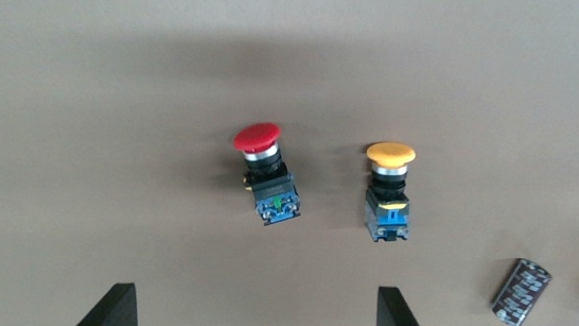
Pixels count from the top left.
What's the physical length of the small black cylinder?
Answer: 6.7 cm
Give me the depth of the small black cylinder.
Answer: 39.6 cm
